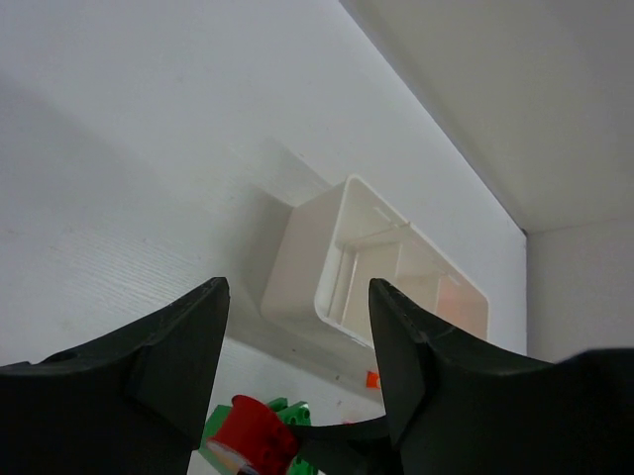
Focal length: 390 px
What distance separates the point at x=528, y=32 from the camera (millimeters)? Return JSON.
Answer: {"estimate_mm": 550}
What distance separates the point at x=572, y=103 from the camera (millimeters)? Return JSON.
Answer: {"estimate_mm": 633}
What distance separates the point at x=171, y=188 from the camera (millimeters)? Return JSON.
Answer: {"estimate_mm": 326}
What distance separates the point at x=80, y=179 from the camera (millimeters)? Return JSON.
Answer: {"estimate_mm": 278}
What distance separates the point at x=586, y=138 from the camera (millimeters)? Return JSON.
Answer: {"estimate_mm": 686}
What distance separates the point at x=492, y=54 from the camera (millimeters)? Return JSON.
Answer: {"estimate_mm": 593}
